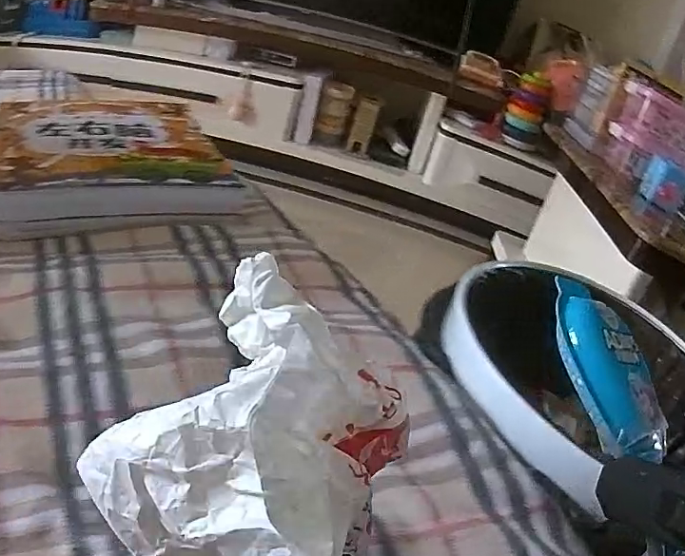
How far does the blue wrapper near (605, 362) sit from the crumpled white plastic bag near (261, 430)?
About 10.9 centimetres.

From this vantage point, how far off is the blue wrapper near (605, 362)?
I'd estimate 15.6 centimetres.

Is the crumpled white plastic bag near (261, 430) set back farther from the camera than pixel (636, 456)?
no

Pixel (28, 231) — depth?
Pixel (28, 231) sits about 29.4 centimetres away.

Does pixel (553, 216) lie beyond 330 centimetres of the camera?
no

